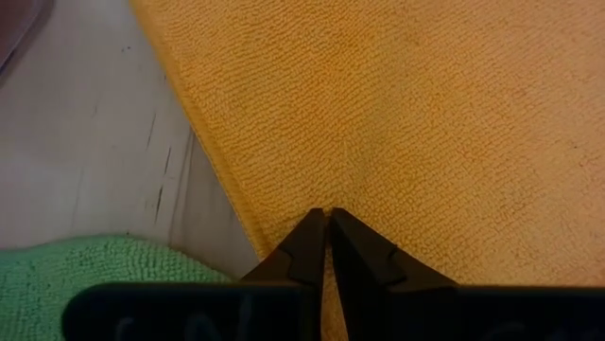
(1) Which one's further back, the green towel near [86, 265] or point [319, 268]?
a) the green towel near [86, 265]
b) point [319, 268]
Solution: a
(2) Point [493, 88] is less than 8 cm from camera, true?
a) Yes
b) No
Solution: b
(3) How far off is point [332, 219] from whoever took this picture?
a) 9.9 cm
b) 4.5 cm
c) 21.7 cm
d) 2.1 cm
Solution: a
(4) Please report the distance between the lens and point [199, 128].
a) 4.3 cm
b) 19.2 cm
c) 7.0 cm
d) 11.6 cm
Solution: d
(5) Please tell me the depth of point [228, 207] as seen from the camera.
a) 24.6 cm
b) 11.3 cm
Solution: b
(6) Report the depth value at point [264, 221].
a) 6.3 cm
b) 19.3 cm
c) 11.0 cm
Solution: c
